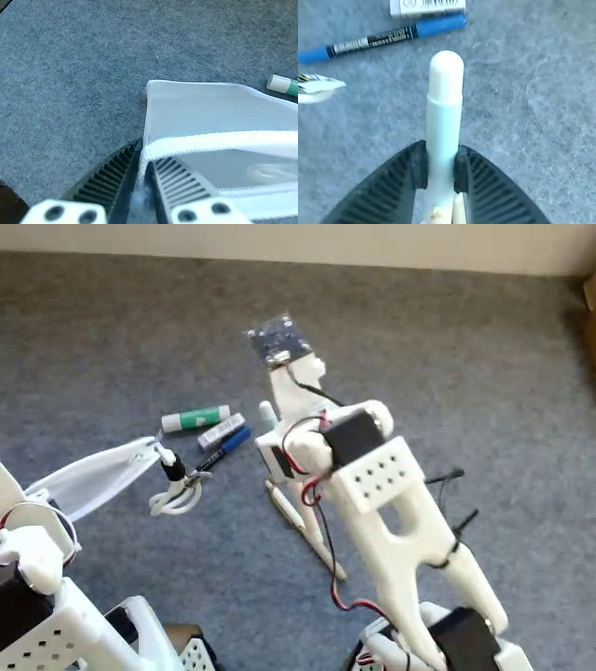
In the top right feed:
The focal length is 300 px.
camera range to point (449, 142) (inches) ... 4.5
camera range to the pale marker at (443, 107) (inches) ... 4.2
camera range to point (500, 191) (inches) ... 3.8
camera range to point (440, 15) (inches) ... 9.5
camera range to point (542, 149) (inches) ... 9.6
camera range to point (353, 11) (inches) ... 9.8
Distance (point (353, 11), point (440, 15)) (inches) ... 2.9
